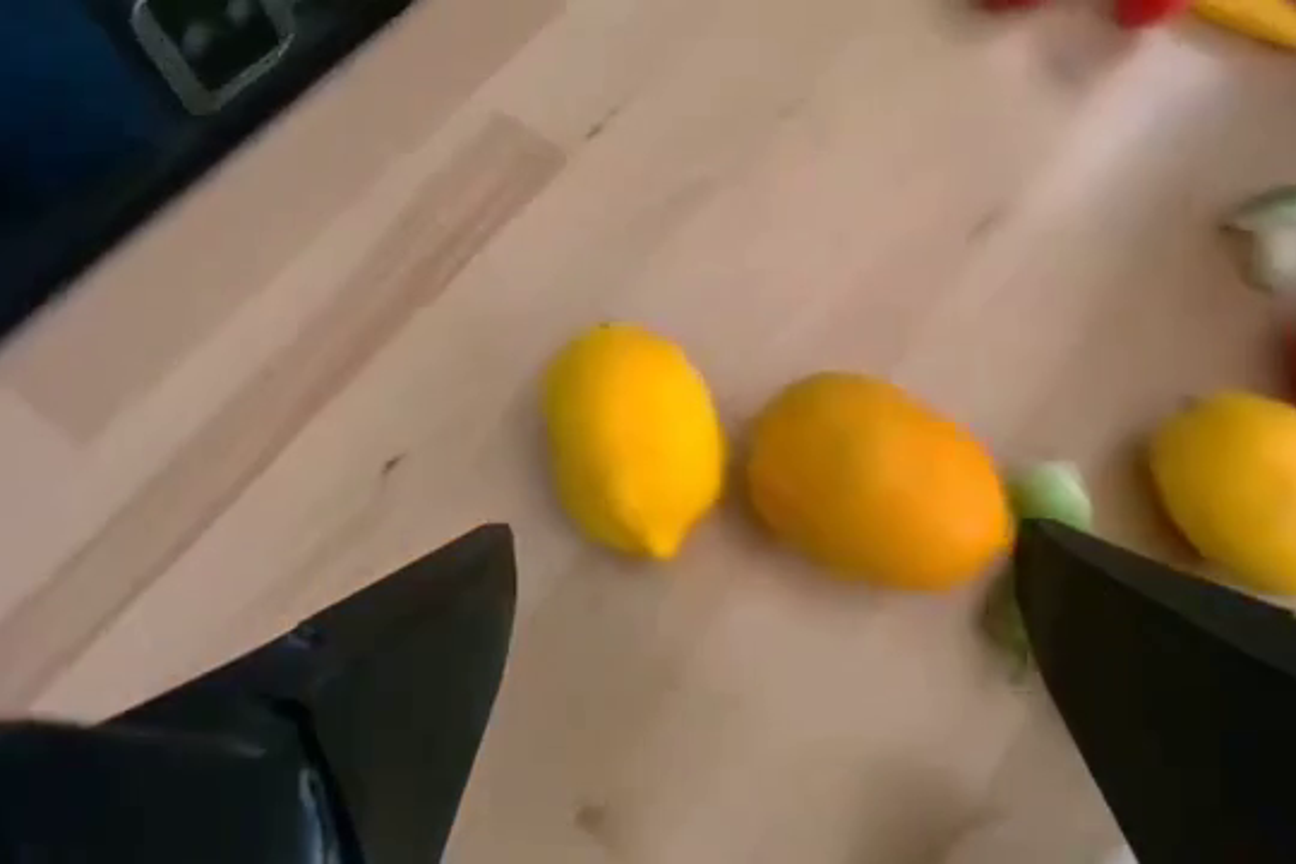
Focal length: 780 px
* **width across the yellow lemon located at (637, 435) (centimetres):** 4.9
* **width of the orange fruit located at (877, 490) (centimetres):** 5.2
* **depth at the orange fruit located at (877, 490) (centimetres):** 20.9
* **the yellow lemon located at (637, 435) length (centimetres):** 6.9
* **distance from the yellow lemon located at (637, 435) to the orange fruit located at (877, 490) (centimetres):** 6.6
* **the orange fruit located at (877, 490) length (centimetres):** 7.6
